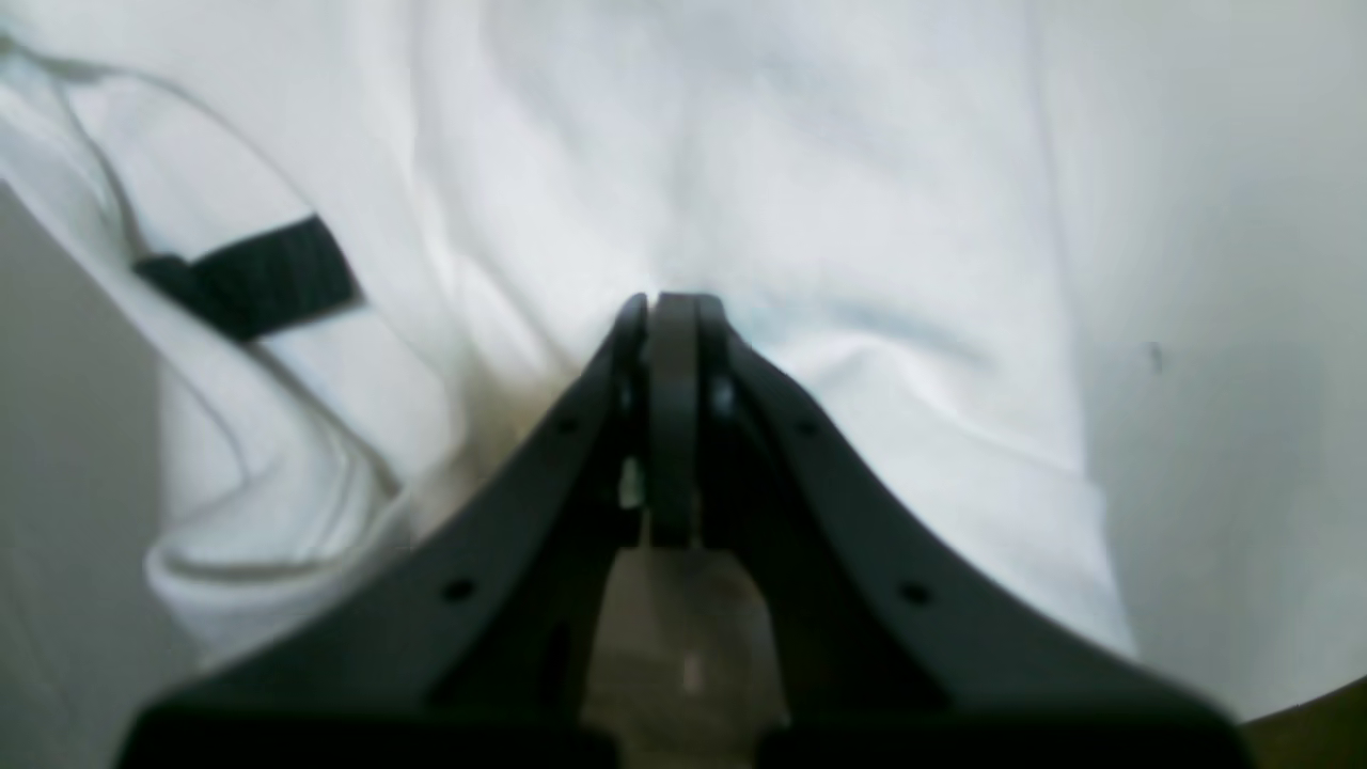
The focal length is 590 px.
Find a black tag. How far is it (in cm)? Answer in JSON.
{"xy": [251, 276], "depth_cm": 14.9}
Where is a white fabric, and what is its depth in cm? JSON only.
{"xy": [811, 191], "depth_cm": 13.2}
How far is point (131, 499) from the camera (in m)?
0.161
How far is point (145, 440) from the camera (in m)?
0.158
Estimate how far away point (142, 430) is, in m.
0.158
